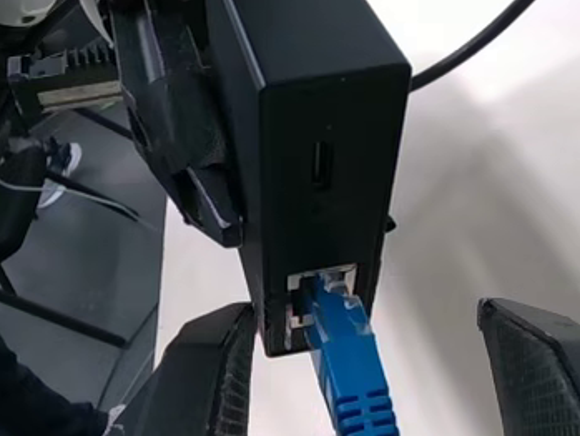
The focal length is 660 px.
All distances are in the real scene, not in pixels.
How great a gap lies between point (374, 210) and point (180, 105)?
0.039 meters

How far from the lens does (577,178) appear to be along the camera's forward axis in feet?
0.761

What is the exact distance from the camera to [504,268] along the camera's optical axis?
0.734ft

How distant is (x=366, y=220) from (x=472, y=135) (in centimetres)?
19.1

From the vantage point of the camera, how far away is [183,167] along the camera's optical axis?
0.112m

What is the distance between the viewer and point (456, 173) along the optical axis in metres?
0.268

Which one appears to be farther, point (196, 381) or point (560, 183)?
point (560, 183)

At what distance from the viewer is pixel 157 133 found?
4.52 inches

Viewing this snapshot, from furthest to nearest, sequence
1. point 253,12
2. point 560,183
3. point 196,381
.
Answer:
1. point 560,183
2. point 253,12
3. point 196,381

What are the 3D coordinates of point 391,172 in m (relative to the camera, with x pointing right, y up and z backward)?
(0.014, 0.006, -0.095)

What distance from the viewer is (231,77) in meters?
0.098

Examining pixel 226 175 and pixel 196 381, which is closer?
pixel 196 381

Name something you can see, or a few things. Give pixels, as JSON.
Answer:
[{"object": "thin bright-blue ethernet cable", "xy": [356, 398]}]

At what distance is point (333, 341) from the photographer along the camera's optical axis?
0.329 ft

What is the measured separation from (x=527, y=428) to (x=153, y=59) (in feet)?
0.293

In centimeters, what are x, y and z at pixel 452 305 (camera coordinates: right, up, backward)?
(5.6, -3.0, -22.6)

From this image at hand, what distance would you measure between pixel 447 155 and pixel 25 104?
6.85 inches

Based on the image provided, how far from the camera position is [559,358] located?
72 millimetres
